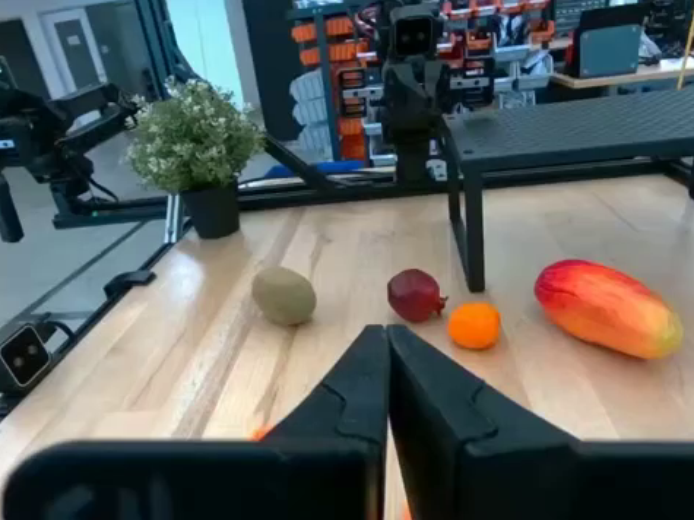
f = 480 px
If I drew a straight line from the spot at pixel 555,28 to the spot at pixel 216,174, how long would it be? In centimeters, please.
221.3 centimeters
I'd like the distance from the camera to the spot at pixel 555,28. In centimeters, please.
222.5 centimeters
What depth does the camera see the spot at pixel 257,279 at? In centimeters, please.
46.0 centimeters
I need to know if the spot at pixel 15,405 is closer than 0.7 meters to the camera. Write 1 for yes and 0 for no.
1
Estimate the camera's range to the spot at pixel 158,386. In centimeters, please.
39.8 centimeters
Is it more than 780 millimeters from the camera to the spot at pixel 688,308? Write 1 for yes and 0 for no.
0
